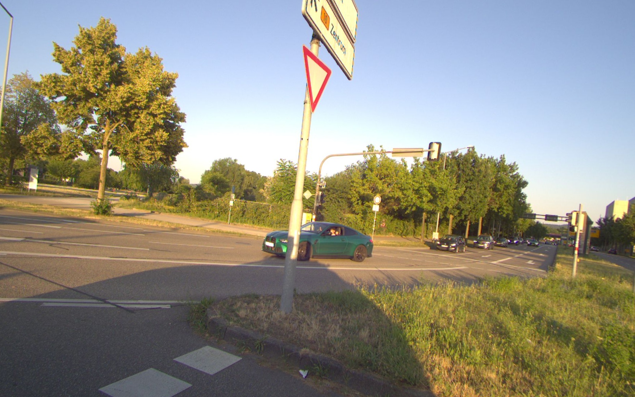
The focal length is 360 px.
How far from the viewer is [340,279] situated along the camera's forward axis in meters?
9.14

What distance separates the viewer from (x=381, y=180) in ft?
120

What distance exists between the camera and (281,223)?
30290 mm

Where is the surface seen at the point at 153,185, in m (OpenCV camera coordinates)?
(-22.06, -1.69, 47.50)

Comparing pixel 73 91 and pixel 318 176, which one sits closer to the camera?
pixel 73 91

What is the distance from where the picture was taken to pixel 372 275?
1075 cm

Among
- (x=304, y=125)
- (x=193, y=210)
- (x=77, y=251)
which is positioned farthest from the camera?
(x=193, y=210)

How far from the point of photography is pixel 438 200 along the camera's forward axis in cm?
3630

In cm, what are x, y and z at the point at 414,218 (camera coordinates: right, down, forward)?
(1275, 255, 4705)

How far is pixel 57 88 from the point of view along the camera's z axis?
60.1ft

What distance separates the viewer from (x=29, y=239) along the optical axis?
9410 millimetres

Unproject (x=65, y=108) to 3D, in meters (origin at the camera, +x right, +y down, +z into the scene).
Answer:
(-13.14, -4.50, 18.49)

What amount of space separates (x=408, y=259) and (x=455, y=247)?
13.5 meters

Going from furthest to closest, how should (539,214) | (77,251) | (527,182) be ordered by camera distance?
(539,214) → (527,182) → (77,251)

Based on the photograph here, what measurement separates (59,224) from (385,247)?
1900 cm

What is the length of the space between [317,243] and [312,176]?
840 inches

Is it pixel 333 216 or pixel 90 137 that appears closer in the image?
pixel 90 137

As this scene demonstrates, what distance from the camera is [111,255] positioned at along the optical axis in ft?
28.0

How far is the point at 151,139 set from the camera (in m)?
19.1

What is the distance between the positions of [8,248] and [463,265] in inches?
698

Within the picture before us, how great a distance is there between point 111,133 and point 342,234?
14.6 m

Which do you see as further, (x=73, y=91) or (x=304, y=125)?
(x=73, y=91)

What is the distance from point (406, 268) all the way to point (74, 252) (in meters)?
10.8
